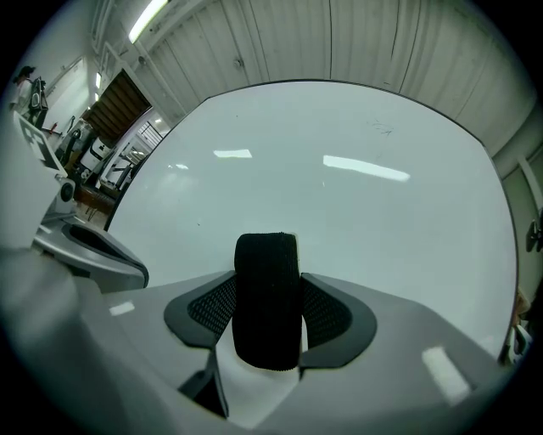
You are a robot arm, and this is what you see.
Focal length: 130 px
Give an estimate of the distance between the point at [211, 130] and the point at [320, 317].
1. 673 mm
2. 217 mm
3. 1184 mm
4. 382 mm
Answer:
4. 382 mm
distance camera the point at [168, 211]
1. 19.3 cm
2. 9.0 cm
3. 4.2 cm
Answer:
1. 19.3 cm
